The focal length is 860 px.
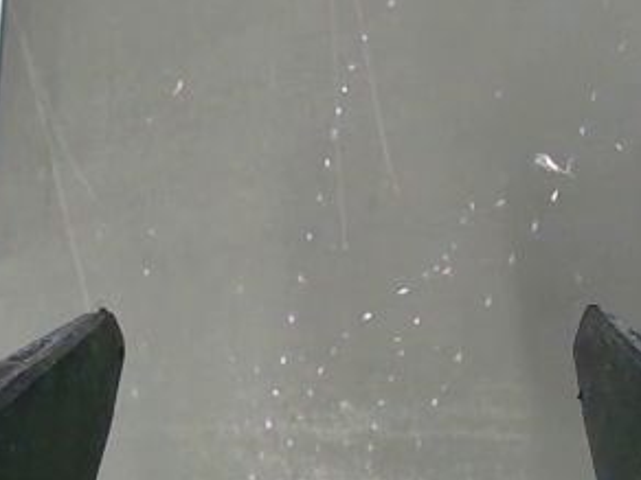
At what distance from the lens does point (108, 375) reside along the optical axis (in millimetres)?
145

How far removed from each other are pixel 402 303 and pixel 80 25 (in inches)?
8.09

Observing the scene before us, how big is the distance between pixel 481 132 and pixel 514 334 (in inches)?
2.71

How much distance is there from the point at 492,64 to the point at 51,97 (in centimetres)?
20.9

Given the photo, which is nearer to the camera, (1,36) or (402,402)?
(402,402)

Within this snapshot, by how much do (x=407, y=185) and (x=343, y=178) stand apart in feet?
0.084

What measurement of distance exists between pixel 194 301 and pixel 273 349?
0.136 ft

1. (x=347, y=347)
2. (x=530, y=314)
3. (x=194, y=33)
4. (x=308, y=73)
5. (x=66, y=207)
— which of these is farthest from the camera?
(x=66, y=207)

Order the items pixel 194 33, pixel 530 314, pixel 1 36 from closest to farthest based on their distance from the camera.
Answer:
1. pixel 530 314
2. pixel 194 33
3. pixel 1 36

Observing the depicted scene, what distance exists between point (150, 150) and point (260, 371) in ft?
0.349

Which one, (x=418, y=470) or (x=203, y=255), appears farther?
(x=203, y=255)

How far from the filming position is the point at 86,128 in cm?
38.1

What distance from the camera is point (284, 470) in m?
0.311

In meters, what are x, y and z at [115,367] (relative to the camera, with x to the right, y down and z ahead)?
(-0.035, 0.022, 0.151)

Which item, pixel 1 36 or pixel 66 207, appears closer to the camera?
pixel 66 207

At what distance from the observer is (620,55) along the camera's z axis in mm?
269

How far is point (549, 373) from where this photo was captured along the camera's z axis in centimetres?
26.8

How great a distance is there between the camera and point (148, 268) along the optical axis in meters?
0.354

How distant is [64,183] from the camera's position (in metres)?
0.383

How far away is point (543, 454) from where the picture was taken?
266 mm

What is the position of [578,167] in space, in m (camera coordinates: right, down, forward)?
(0.083, -0.023, 0.272)

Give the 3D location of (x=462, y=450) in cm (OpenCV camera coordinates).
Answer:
(4.6, 6.8, 28.0)

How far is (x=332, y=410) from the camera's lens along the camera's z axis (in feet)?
1.000
